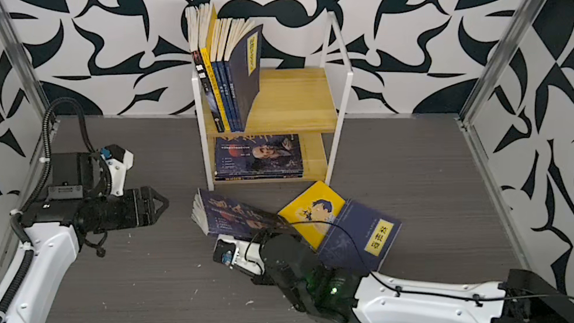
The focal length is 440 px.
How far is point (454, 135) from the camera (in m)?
1.25
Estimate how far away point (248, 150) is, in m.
1.08
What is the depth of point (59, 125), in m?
1.24
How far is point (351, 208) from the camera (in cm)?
102.4
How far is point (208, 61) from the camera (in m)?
0.79
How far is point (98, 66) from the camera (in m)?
1.16
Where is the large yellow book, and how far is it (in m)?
(208, 49), 0.789 m
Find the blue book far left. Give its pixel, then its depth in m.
(228, 43), 0.820 m
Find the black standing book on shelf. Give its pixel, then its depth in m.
(195, 35), 0.792 m
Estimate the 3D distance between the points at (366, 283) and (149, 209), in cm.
37.4
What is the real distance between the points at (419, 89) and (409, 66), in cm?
8.6
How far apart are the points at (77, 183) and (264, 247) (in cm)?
29.6
